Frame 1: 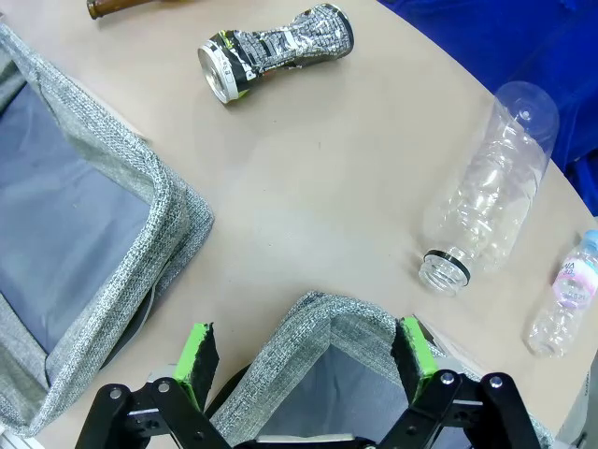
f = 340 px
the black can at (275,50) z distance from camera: 246 mm
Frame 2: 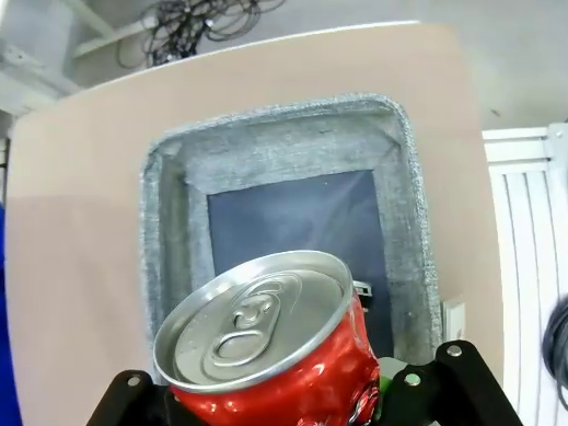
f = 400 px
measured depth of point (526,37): 1111 mm
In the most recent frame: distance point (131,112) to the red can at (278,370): 418 mm
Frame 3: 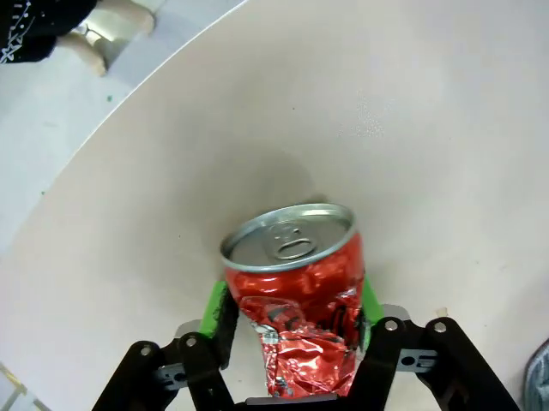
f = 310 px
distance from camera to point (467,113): 121 mm
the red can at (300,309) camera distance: 116 mm
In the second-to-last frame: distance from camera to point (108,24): 1541 mm
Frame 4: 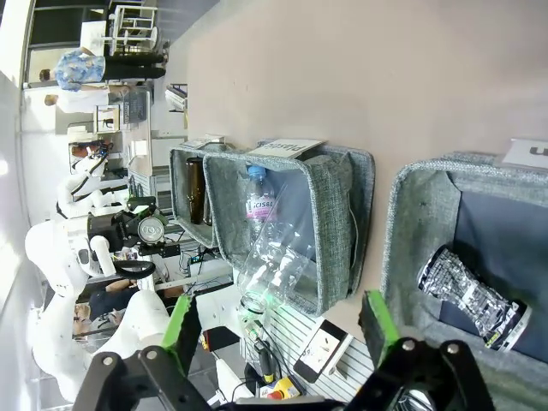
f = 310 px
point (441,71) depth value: 283 mm
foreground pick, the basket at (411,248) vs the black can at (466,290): the black can
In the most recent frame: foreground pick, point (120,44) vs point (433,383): point (433,383)
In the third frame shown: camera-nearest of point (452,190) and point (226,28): point (226,28)
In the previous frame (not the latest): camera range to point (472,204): 135 mm
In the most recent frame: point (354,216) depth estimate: 404 mm
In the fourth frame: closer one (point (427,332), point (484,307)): point (484,307)
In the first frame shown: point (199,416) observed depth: 80 mm
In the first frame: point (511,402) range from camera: 75 mm
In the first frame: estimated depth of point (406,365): 115 mm
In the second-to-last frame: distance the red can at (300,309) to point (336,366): 35 mm
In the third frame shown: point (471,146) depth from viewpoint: 126 mm
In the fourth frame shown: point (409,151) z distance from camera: 339 mm
